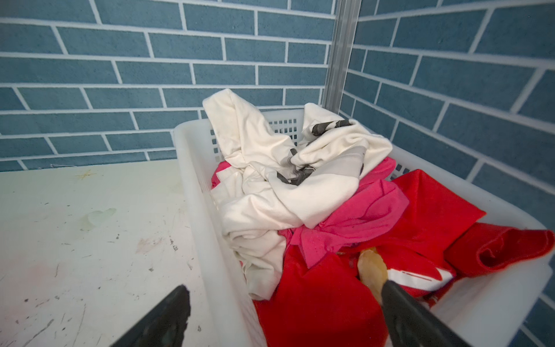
In this image, the depth of the white basket at pixel (192, 180) is roughly eighteen centimetres.
Relative to the camera, the point at (265, 66) sits at a depth of forty-two centimetres.
Of the point at (496, 140) and the point at (477, 267), the one with the larger depth is the point at (496, 140).
The z-distance from the camera to the point at (162, 302) is eight centimetres.
The distance between the lens and the point at (365, 276) is seventeen centimetres.
Along the camera's viewing axis, the point at (216, 161) is thirty-three centimetres out.
The estimated depth of the point at (294, 191) from the camera is nineteen centimetres.
